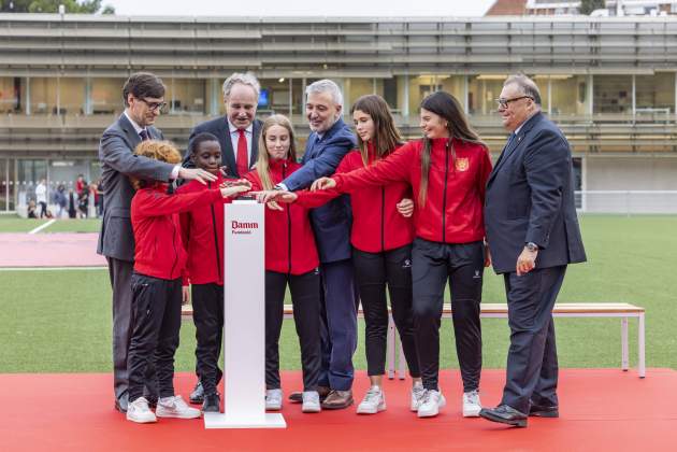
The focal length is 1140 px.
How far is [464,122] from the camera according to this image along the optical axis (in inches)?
288

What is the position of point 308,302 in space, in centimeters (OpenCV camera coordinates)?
(-20, 51, 756)

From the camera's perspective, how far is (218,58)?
5975 centimetres

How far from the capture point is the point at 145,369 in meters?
7.19

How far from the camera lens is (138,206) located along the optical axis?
7098 mm

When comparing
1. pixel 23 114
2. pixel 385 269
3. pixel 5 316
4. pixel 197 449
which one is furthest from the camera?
pixel 23 114

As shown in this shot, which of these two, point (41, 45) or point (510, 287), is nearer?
point (510, 287)

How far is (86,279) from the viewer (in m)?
18.3

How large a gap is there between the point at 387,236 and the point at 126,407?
6.59ft

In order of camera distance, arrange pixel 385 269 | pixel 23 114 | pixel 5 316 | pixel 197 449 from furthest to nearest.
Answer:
pixel 23 114, pixel 5 316, pixel 385 269, pixel 197 449

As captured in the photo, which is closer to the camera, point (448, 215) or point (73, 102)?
point (448, 215)

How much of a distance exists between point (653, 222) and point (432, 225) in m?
34.3

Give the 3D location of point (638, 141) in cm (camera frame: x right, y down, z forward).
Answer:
(1583, -445, 6019)

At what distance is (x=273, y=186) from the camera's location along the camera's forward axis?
745cm

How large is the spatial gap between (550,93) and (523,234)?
182 ft

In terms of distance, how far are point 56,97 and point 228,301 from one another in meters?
54.8

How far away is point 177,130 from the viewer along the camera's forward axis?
58469 millimetres

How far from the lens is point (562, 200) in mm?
6969

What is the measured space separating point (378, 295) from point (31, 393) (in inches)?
102

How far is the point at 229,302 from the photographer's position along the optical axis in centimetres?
689

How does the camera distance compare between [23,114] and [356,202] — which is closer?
[356,202]

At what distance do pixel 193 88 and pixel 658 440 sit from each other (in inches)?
2176

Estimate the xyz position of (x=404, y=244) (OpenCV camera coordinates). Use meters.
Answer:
(0.43, 0.12, 7.39)
